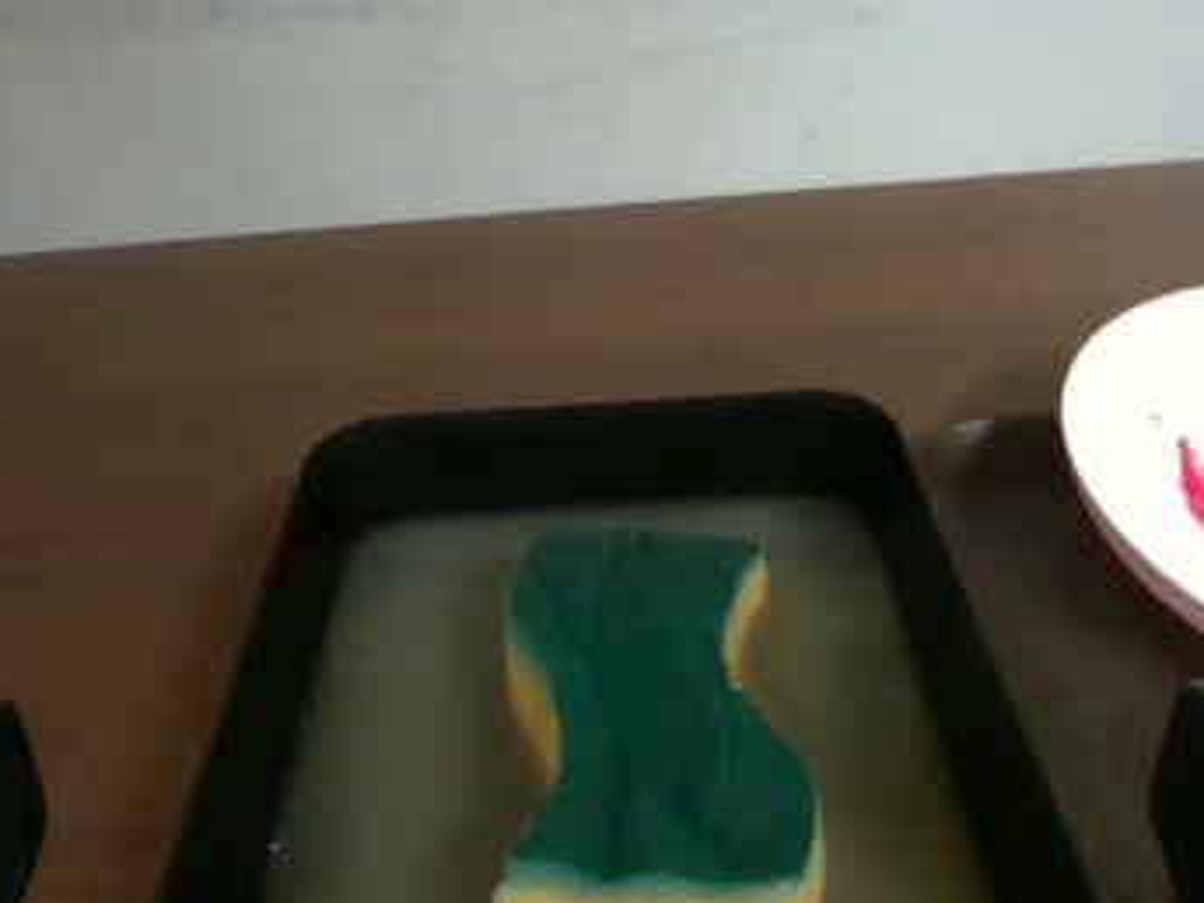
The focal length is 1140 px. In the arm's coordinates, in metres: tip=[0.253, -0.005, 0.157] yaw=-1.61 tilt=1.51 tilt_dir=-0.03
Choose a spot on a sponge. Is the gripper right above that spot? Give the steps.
Sponge: pixel (666, 855)
Spot straight below the gripper: below the picture
Error right in the picture ≈ 0.006 m
Error up in the picture ≈ 0.089 m
Picture right, in the arm's axes = (cos(yaw), sin(yaw)) = (cos(-1.61), sin(-1.61)) = (-0.039, -0.999)
Picture up, in the arm's axes = (-sin(yaw), cos(yaw)) = (0.999, -0.039)
Move = error right * picture right + error up * picture up = 0.006 * (-0.039, -0.999) + 0.089 * (0.999, -0.039) = (0.089, -0.009) m
Target = tip + move = (0.253, -0.005) + (0.089, -0.009) = (0.342, -0.014) m
Length of the move = sqrt(0.089^2 + (-0.009)^2) = 0.089 m
Lined up (within 0.02 m)? 0.089 >= 0.02, so no
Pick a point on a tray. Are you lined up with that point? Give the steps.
Tray: pixel (365, 799)
Spot straight below the gripper: below the picture
Error right in the picture ≈ -0.071 m
Error up in the picture ≈ 0.129 m
Picture right, in the arm's axes = (cos(yaw), sin(yaw)) = (cos(-1.61), sin(-1.61)) = (-0.039, -0.999)
Picture up, in the arm's axes = (-sin(yaw), cos(yaw)) = (0.999, -0.039)
Move = error right * picture right + error up * picture up = -0.071 * (-0.039, -0.999) + 0.129 * (0.999, -0.039) = (0.132, 0.066) m
Target = tip + move = (0.253, -0.005) + (0.132, 0.066) = (0.385, 0.061) m
Length of the move = sqrt(0.132^2 + 0.066^2) = 0.148 m
Lined up (within 0.02 m)? 0.148 >= 0.02, so no
